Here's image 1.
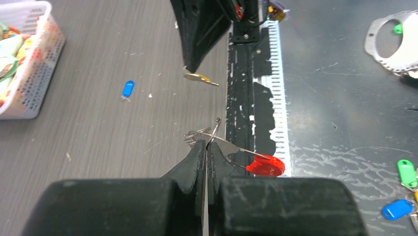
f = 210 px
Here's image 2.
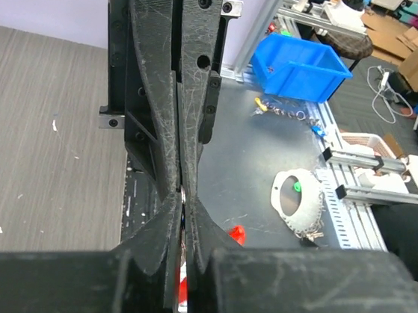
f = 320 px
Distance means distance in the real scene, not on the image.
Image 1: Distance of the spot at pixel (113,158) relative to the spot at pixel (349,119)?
51.5 centimeters

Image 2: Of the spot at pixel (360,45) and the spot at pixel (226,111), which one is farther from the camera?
the spot at pixel (360,45)

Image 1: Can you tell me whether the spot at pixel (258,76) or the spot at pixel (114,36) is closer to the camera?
the spot at pixel (258,76)

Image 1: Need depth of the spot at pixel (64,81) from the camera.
59.8 centimeters

